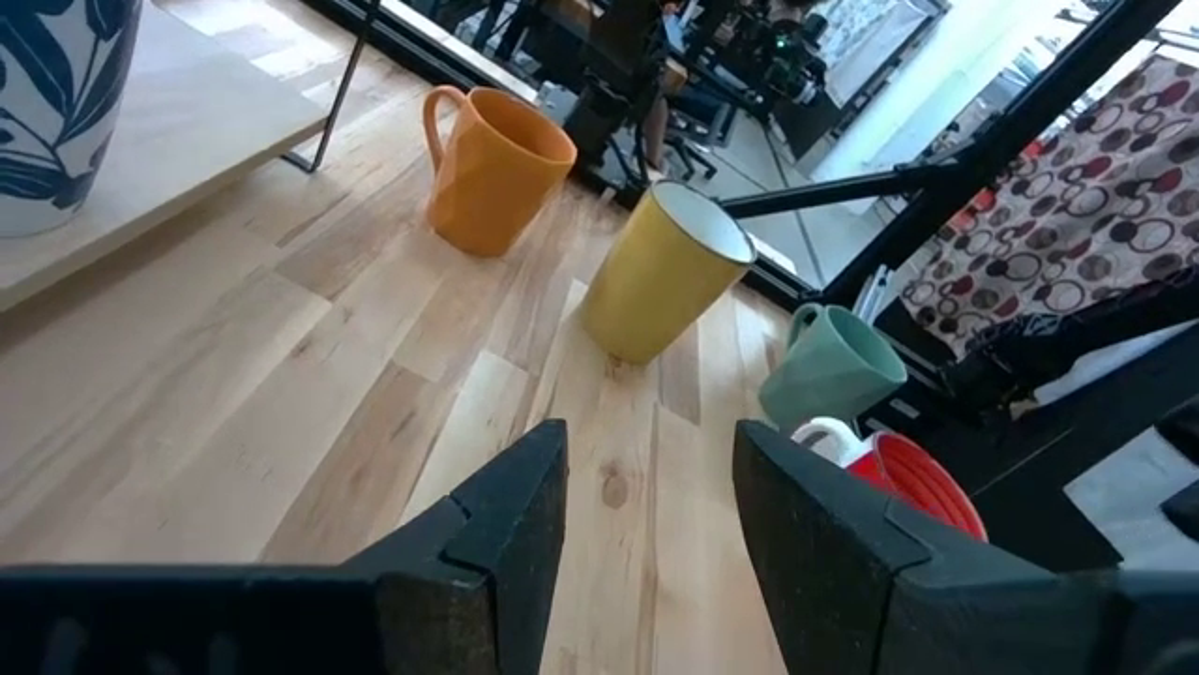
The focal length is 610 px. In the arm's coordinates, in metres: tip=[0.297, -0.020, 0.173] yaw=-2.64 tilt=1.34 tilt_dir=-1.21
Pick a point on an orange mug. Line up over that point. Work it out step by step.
Orange mug: pixel (497, 171)
Spot straight below the gripper: below the image
Error right in the image: about -0.038 m
Error up in the image: about 0.330 m
Image right, in the arm's axes = (cos(yaw), sin(yaw)) = (cos(-2.64), sin(-2.64)) = (-0.877, -0.481)
Image up, in the arm's axes = (-sin(yaw), cos(yaw)) = (0.481, -0.877)
Move = error right * image right + error up * image up = -0.038 * (-0.877, -0.481) + 0.330 * (0.481, -0.877) = (0.192, -0.271) m
Goal = tip + move = (0.297, -0.020) + (0.192, -0.271) = (0.489, -0.291) m
Distance to move = sqrt(0.192^2 + (-0.271)^2) = 0.332 m
Lined up before the move (within 0.02 m)? 0.332 >= 0.02, so no
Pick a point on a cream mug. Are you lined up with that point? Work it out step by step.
Cream mug: pixel (660, 272)
Spot straight below the gripper: below the image
Error right in the image: about 0.090 m
Error up in the image: about 0.296 m
Image right, in the arm's axes = (cos(yaw), sin(yaw)) = (cos(-2.64), sin(-2.64)) = (-0.877, -0.481)
Image up, in the arm's axes = (-sin(yaw), cos(yaw)) = (0.481, -0.877)
Move = error right * image right + error up * image up = 0.090 * (-0.877, -0.481) + 0.296 * (0.481, -0.877) = (0.063, -0.303) m
Goal = tip + move = (0.297, -0.020) + (0.063, -0.303) = (0.360, -0.323) m
Distance to move = sqrt(0.063^2 + (-0.303)^2) = 0.309 m
Lined up (within 0.02 m)? 0.309 >= 0.02, so no
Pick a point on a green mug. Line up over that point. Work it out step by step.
Green mug: pixel (834, 368)
Spot straight below the gripper: below the image
Error right in the image: about 0.267 m
Error up in the image: about 0.313 m
Image right, in the arm's axes = (cos(yaw), sin(yaw)) = (cos(-2.64), sin(-2.64)) = (-0.877, -0.481)
Image up, in the arm's axes = (-sin(yaw), cos(yaw)) = (0.481, -0.877)
Move = error right * image right + error up * image up = 0.267 * (-0.877, -0.481) + 0.313 * (0.481, -0.877) = (-0.084, -0.403) m
Goal = tip + move = (0.297, -0.020) + (-0.084, -0.403) = (0.213, -0.423) m
Distance to move = sqrt((-0.084)^2 + (-0.403)^2) = 0.412 m
Lined up before the move (within 0.02 m)? 0.412 >= 0.02, so no
